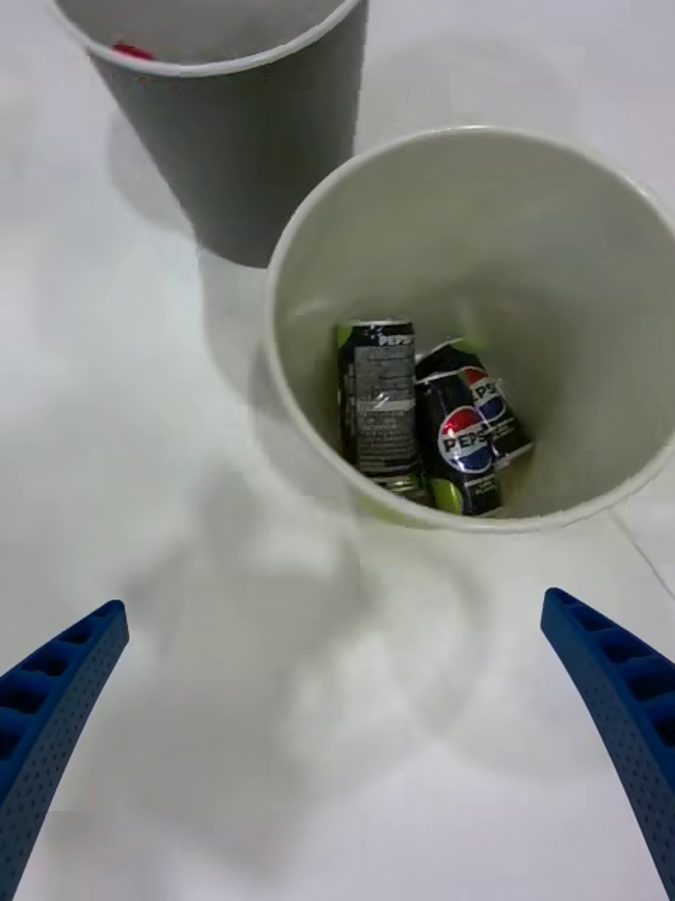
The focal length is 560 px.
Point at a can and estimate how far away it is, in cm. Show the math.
Position in the image: (456, 452)
Edge pixels: (420, 452), (488, 439)
Size in pixels = sqrt((488 - 420)^2 + (452 - 439)^2) = 69 px
Physical size ≈ 4.9 cm
Distance = focal length * physical size / size in pixels = 560 * 4.9 / 69 = 39.8 cm
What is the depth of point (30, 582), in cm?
44.9
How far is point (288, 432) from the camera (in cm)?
48.2
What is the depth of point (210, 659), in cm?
43.5
